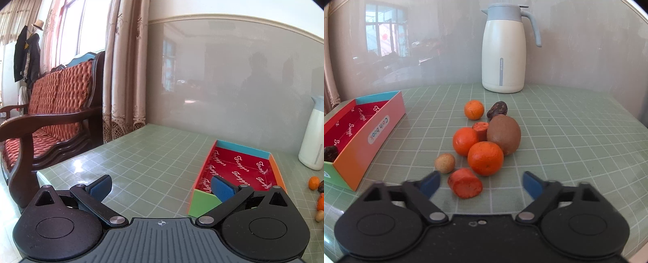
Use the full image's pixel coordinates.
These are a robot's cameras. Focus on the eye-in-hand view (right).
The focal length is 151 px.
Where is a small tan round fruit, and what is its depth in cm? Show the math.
Location: (444, 162)
Opposite edges: (434, 163), (455, 163)
Size in the image = 455 - 434 = 21 px
Actual size: about 2.6 cm
Depth = focal length * actual size / size in the image = 151 * 2.6 / 21 = 18.7 cm
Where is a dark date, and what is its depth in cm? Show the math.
Location: (497, 109)
Opposite edges: (486, 114), (507, 106)
Size in the image = sqrt((507 - 486)^2 + (114 - 106)^2) = 22 px
Actual size: about 4.2 cm
Depth = focal length * actual size / size in the image = 151 * 4.2 / 22 = 28.8 cm
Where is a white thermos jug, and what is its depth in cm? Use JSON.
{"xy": [504, 48], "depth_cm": 34.0}
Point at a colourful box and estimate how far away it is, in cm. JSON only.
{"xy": [367, 133], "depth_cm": 18.8}
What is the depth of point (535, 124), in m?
0.284
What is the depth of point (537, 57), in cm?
45.3
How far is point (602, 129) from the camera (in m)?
0.266
